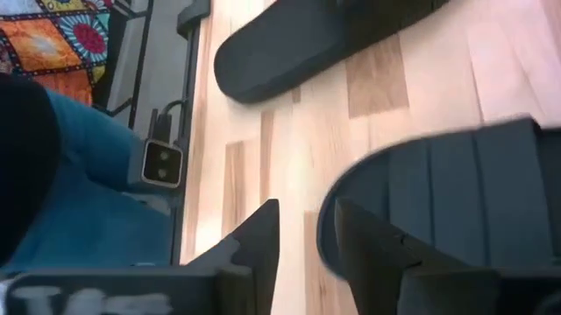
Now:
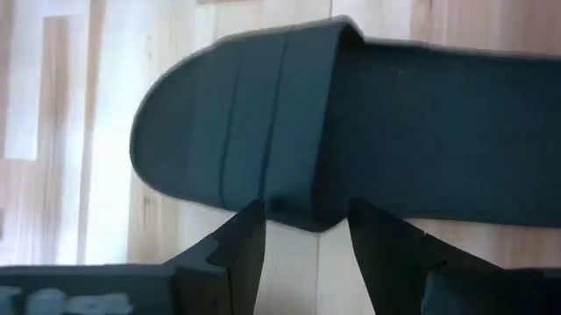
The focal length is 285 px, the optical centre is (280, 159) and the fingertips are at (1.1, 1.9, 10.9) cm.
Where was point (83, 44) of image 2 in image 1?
[256, 158]
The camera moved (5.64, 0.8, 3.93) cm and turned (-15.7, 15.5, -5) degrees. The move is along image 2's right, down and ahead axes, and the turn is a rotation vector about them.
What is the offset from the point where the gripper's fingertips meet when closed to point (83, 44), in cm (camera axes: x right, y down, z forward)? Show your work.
In image 1: (256, 158)
Lens distortion: small
Without the rotation = (256, 158) rotated by (15.7, -15.5, 5) degrees = (175, 69)
Parallax in x = 175 − 83 = 92 px
Pixels from centre = 175 − 280 = -105 px
Depth = (focal length × move right − pixels from centre × move ahead) ÷ parallax = (285 × 5.64 − (-105) × 3.93) ÷ 92 = (1607.4 − (-412.65)) ÷ 92 = 2020.05 ÷ 92 = 22.0 cm
Right of the camera ≈ -15.5 cm
Down from the camera ≈ -9.0 cm
From the fingertips = (right, down, depth) − fingertips = (-15.5, -9.0, 22.0) − (1.1, 1.9, 10.9) = (-16.6, -10.9, 11.1) cm
Between the fingers? no
